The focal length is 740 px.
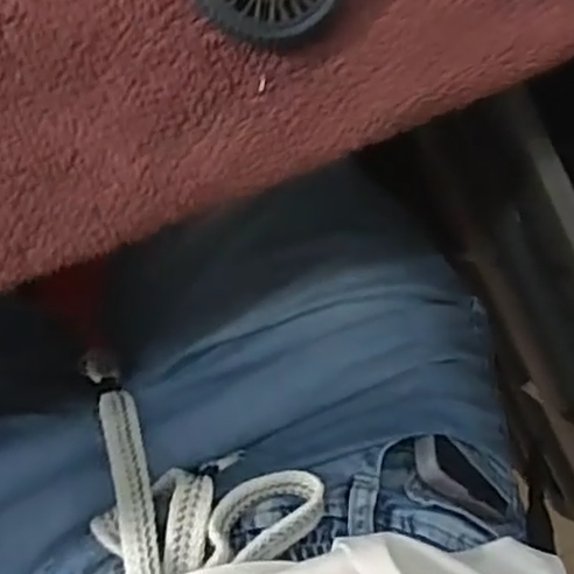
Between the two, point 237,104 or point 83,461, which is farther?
point 83,461

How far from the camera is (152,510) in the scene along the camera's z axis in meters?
0.311

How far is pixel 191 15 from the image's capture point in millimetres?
183

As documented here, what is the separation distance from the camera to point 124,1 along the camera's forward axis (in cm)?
18.2

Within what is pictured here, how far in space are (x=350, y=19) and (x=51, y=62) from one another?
0.247 feet

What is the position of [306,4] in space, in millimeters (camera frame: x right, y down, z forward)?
(5, -70, 180)

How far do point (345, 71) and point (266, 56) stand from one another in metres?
0.021

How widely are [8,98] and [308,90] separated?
7.4 cm

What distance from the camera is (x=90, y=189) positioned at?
186 millimetres

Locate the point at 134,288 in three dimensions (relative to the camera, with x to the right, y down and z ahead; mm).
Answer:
(-82, 0, 407)

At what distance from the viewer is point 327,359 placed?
378mm

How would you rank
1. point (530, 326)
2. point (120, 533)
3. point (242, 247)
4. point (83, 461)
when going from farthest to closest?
point (530, 326) → point (242, 247) → point (83, 461) → point (120, 533)

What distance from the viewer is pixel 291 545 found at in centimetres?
31.2

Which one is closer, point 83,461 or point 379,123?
point 379,123

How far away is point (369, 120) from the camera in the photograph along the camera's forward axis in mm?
193

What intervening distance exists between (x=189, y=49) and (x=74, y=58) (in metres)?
0.028

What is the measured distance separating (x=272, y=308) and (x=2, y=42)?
218 mm

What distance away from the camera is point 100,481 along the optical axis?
335 millimetres

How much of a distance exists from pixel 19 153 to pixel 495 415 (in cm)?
31.0

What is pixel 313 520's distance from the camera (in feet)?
1.036

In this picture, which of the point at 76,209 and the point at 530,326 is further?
the point at 530,326

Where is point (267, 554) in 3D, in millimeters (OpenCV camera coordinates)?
(-7, 106, 304)

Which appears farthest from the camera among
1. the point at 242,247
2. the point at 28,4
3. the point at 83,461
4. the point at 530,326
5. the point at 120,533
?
the point at 530,326
